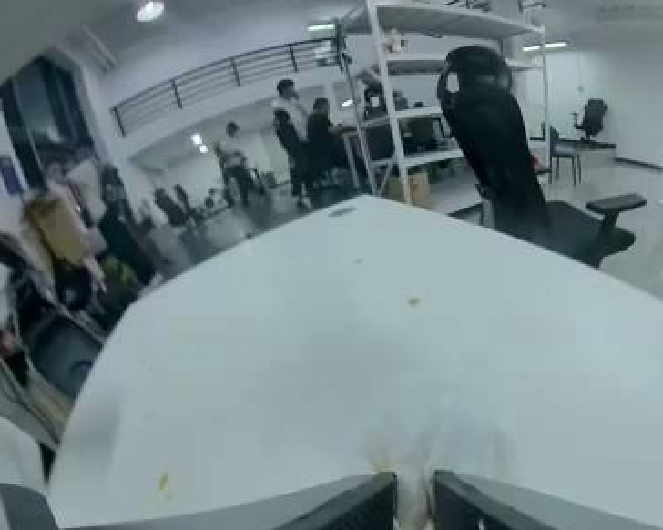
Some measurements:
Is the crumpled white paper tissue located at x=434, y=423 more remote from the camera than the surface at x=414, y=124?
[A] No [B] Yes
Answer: A
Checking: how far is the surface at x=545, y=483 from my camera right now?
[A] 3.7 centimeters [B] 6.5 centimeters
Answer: B
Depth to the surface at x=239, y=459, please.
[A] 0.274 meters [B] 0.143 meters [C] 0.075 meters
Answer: B
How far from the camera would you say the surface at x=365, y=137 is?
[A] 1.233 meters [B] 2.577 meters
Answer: B
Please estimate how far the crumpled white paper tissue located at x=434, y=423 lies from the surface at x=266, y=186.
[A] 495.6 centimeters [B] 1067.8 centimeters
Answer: A
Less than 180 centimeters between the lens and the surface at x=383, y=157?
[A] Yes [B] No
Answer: B
